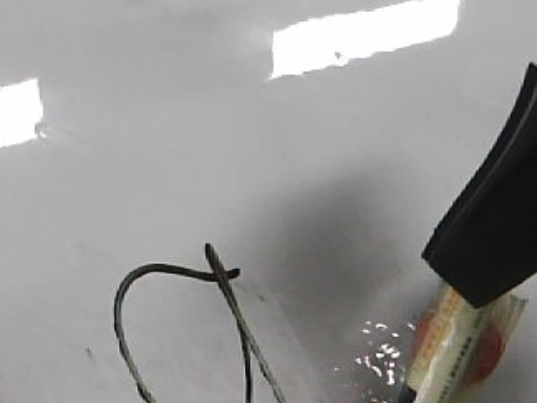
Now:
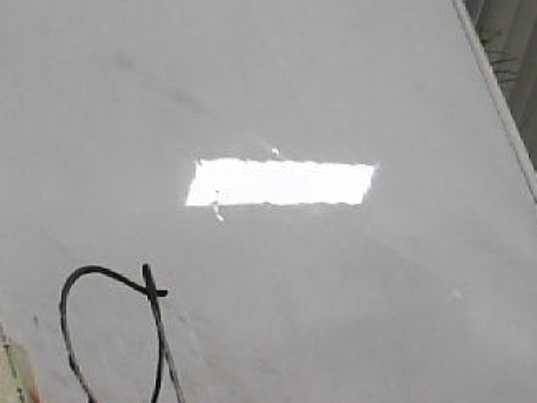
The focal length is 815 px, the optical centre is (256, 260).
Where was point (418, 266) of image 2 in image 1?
hidden
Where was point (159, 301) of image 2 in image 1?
[232, 284]
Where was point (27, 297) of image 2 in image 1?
[73, 329]
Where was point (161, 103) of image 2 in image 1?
[188, 37]
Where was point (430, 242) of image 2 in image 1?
out of view
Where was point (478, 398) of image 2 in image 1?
out of view
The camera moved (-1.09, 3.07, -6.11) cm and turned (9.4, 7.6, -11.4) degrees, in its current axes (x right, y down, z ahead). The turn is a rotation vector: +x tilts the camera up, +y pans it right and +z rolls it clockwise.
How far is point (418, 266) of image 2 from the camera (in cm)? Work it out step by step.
Match in image 1: hidden, so can't triangulate
Depth ≈ 49.2 cm
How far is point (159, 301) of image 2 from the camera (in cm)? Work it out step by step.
Match in image 1: (232, 284)
Lens distortion: small
Without the rotation = (232, 284) rotated by (-9.4, -7.6, 11.4) degrees = (104, 404)
Disparity in y = 404 − 301 = 103 px
Pixels from centre = 404 − 260 = 144 px
Depth = (focal length × move down − pixels from centre × move ahead) / disparity = (815 × 3.07 − 144 × (-6.11)) / 103 = (2502.05 − (-879.84)) / 103 = 3381.89 / 103 = 32.8 cm
